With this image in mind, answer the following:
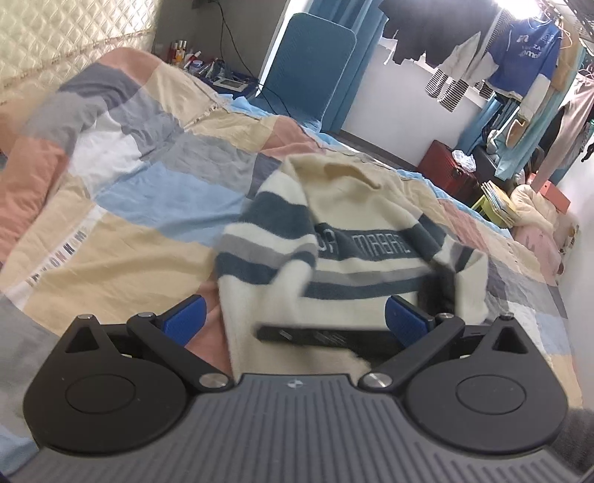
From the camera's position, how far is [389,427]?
0.143 ft

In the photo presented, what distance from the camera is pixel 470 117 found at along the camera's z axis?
2.031m

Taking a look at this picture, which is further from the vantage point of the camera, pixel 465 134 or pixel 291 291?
pixel 465 134

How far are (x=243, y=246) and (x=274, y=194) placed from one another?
135 millimetres

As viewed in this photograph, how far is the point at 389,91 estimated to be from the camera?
2048mm

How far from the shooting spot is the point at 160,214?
1.439 feet

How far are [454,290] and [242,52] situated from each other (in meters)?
1.428

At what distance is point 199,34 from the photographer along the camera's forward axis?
1137mm

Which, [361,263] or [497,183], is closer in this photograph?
[361,263]

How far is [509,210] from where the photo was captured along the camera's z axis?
1439 millimetres

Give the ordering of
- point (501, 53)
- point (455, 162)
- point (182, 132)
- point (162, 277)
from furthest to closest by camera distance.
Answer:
point (455, 162) > point (501, 53) > point (182, 132) > point (162, 277)

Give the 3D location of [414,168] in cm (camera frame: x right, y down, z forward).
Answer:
(110.7, -62.4, 243.7)

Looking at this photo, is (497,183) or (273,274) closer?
(273,274)

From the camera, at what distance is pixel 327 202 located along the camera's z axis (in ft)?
1.934

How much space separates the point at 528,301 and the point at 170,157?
1.135 metres

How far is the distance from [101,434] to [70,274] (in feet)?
1.228

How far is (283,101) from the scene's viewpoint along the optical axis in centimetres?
138.3

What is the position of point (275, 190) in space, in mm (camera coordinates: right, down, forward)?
(-41, -82, 519)

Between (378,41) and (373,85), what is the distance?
0.413m

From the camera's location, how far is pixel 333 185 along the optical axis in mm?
607

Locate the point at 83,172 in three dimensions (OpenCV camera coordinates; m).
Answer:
(-0.387, -0.111, 0.385)

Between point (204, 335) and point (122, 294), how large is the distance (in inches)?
5.05

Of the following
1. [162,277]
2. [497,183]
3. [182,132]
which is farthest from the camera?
[497,183]
